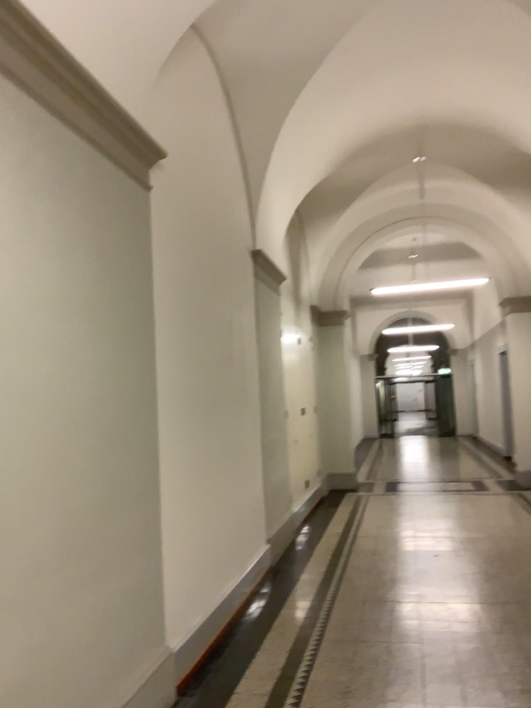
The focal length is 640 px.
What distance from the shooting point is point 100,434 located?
2.82 m

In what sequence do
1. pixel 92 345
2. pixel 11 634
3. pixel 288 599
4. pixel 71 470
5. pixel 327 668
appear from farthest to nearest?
pixel 288 599 > pixel 327 668 > pixel 92 345 > pixel 71 470 > pixel 11 634

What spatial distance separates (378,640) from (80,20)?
3.80 m

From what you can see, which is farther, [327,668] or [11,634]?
[327,668]

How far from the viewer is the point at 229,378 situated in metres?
4.51

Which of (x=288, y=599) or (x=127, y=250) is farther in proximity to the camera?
(x=288, y=599)

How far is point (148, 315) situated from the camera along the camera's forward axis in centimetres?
356

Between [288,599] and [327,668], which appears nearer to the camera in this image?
[327,668]

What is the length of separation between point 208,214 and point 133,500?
90.7 inches

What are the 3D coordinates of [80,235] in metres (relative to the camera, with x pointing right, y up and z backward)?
(-0.80, 0.51, -2.74)

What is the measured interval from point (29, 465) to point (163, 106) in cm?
252

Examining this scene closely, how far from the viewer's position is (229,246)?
183 inches

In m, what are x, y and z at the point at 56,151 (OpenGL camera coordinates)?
(-0.87, 0.84, -2.63)

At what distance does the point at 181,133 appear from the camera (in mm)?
4323

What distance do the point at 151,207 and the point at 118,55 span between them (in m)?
0.80

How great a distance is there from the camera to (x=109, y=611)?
286 cm

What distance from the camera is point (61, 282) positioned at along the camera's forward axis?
2568mm

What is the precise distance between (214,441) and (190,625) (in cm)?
119

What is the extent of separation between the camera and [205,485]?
4231 millimetres

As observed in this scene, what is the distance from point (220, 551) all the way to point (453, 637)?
62.6 inches

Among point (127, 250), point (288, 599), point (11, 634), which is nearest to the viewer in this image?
point (11, 634)

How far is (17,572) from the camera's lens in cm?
223

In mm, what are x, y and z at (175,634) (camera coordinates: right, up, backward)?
(-523, -1634, -3721)
